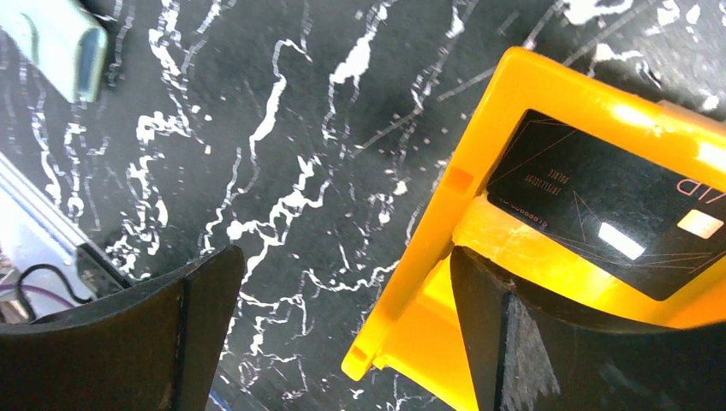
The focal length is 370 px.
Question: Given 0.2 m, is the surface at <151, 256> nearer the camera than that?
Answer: No

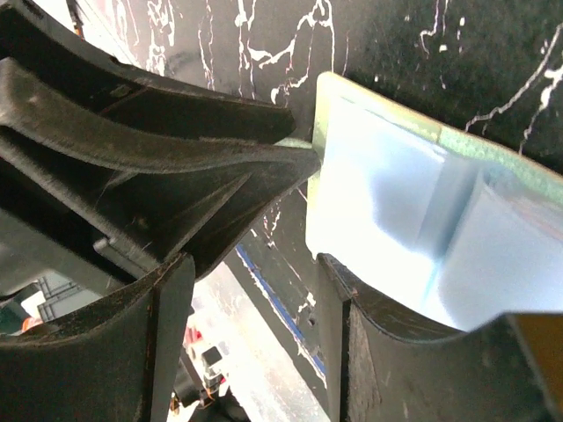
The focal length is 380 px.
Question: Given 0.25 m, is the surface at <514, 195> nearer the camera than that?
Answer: Yes

